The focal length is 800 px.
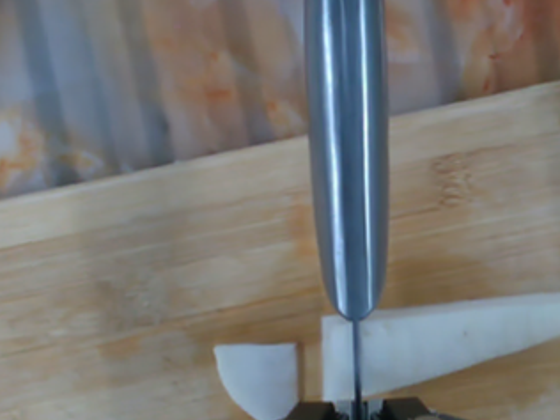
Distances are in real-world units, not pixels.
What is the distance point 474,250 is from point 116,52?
16.5cm

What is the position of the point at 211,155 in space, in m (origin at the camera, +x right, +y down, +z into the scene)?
(-0.028, -0.022, 0.330)

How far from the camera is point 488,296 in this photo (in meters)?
0.30

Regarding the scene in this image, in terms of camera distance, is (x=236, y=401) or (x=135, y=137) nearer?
(x=236, y=401)

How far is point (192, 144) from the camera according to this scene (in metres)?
0.33

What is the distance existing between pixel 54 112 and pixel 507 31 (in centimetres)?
18.7

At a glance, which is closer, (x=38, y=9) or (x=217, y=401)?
(x=217, y=401)

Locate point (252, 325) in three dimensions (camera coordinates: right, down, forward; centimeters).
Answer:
(-1.0, 4.5, 31.3)

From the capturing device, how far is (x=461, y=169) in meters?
0.30

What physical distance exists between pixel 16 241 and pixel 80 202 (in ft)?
0.10

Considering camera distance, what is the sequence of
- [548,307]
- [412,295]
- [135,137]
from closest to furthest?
[548,307] < [412,295] < [135,137]

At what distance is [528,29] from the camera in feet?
1.03

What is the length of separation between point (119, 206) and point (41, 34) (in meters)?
0.08

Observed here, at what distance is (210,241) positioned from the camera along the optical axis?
31.5 centimetres

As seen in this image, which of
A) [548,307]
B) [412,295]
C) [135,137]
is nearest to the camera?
[548,307]

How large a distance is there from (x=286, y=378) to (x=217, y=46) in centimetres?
13.5

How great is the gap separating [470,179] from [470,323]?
65 millimetres

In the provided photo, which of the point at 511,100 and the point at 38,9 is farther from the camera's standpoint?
the point at 38,9

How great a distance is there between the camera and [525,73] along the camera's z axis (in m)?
0.32

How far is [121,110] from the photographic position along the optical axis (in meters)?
0.33

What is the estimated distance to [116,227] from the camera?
0.32m

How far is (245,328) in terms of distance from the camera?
1.028ft

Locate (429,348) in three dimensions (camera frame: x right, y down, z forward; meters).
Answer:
(0.049, 0.046, 0.261)
